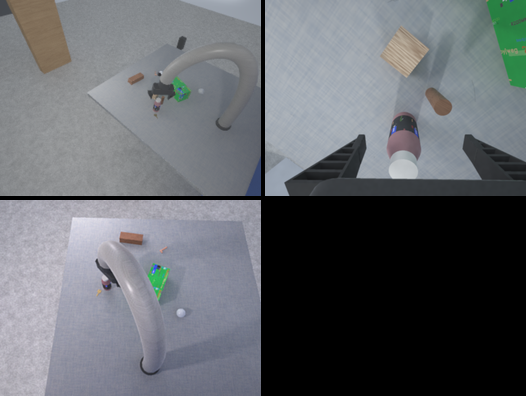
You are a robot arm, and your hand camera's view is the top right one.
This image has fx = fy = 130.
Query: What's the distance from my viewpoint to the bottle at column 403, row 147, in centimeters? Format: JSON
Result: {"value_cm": 14}
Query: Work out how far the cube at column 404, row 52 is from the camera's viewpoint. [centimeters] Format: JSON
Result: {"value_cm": 16}
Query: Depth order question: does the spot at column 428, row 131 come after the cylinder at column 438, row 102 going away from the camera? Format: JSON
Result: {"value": true}
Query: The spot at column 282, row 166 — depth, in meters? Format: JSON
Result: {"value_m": 1.24}
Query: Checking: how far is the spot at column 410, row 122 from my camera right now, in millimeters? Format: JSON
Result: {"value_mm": 190}
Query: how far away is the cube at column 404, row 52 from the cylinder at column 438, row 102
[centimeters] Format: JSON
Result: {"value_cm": 7}
